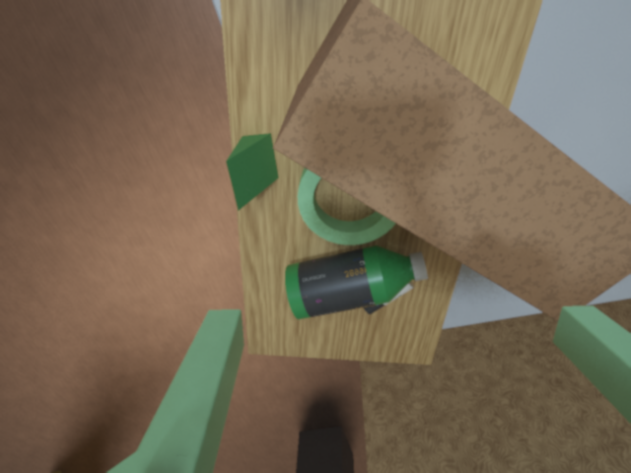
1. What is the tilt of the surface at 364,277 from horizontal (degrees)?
approx. 39°
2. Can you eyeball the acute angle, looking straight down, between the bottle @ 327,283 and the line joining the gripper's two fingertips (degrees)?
approx. 17°
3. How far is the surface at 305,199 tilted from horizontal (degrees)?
approx. 0°
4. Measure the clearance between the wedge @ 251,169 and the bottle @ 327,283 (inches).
approx. 3.8 in
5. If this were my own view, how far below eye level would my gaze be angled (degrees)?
approx. 57°
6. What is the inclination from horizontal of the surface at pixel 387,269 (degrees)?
approx. 54°
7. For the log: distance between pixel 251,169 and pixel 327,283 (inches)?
approx. 5.5 in
